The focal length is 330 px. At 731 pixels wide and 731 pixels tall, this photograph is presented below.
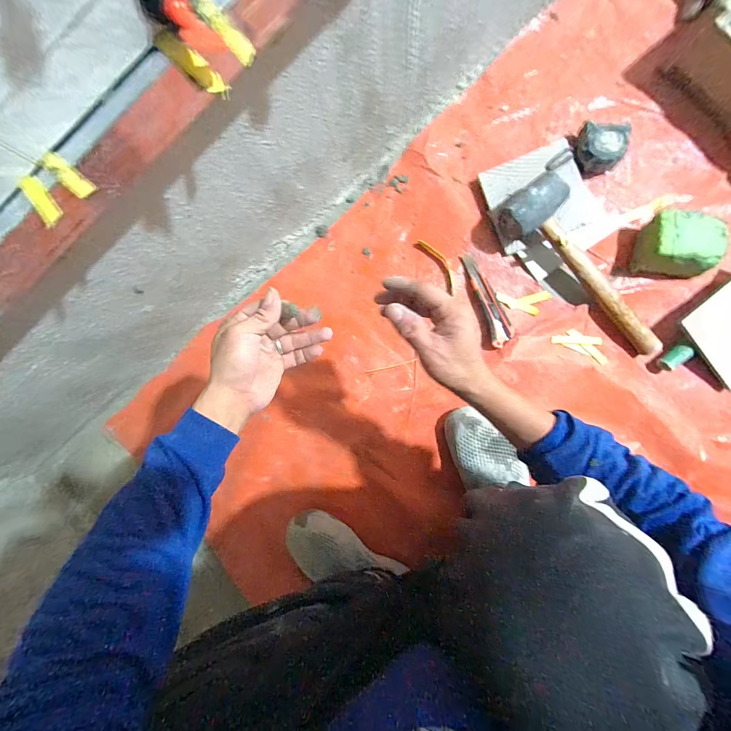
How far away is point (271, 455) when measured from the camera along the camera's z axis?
628 mm

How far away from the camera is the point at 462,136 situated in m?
0.579

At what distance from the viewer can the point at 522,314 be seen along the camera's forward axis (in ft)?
1.813

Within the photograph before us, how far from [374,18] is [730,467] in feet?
2.687

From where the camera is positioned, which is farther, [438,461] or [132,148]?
[438,461]

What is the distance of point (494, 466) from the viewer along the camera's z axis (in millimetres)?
517

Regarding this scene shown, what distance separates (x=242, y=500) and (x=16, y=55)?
24.91 inches

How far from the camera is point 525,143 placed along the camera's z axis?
0.555 metres

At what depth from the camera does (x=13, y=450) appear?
57.3cm

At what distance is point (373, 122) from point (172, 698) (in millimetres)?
717

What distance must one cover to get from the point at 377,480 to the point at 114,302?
502 millimetres

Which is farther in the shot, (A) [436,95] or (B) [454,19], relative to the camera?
(A) [436,95]

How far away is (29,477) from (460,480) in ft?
2.669

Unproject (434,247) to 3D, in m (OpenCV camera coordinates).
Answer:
(0.124, -0.211, 0.582)

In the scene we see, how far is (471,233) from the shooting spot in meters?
0.560

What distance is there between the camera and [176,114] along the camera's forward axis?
0.269m

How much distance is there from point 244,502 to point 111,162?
573mm

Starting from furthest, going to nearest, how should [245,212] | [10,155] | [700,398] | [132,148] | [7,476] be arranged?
[7,476], [700,398], [245,212], [132,148], [10,155]

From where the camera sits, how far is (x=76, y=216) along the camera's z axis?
0.921 ft

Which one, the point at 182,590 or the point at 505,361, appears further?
the point at 505,361

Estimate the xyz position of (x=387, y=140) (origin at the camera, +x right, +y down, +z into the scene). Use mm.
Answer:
(39, -388, 562)

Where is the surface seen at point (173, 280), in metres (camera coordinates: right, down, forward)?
(-0.282, -0.125, 0.478)

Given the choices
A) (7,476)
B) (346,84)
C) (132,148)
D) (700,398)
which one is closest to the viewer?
(132,148)
